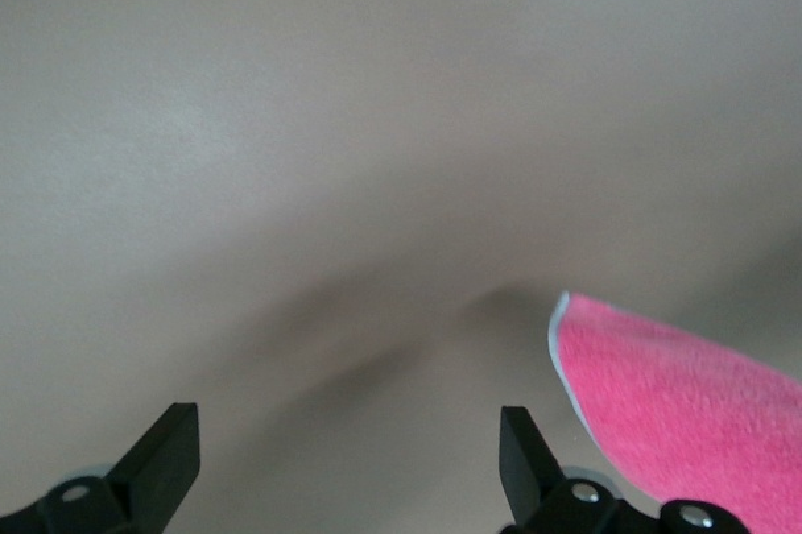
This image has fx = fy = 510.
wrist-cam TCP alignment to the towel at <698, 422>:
Right by 18 centimetres; down by 5 centimetres
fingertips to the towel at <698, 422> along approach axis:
10 centimetres
